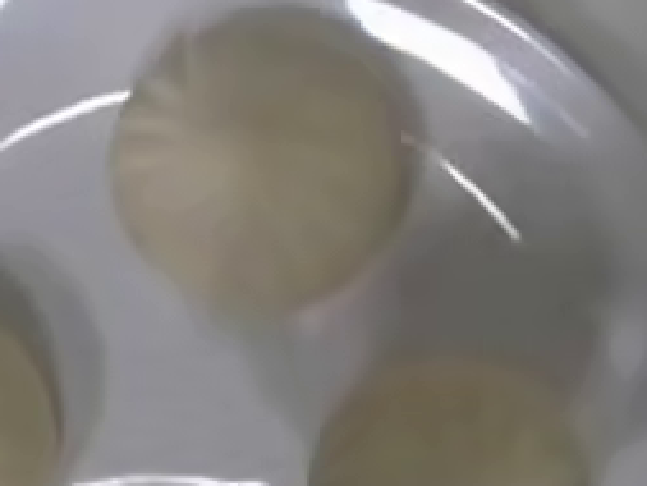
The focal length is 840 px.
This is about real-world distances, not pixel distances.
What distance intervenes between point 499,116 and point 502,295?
0.176 feet

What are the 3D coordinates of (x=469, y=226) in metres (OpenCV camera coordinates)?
(0.045, -0.005, 0.255)

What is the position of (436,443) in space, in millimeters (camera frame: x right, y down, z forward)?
(30, 54, 219)

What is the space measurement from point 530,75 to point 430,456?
113 millimetres

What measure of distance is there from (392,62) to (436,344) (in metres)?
0.09

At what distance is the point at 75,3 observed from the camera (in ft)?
0.83

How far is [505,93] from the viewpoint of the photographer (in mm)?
246

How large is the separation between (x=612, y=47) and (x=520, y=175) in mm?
55

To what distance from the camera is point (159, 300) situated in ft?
0.86

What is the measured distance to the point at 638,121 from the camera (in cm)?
26.1

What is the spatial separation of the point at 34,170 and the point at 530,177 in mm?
148

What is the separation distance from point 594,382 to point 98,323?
0.15 meters

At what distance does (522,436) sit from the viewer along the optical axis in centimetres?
21.9

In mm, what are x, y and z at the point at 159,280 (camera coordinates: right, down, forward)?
(-49, 12, 262)

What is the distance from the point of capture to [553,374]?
0.824ft

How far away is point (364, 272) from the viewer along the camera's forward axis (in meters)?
0.26

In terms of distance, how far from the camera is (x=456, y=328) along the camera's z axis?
0.835ft

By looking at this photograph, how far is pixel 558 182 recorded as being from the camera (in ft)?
0.81
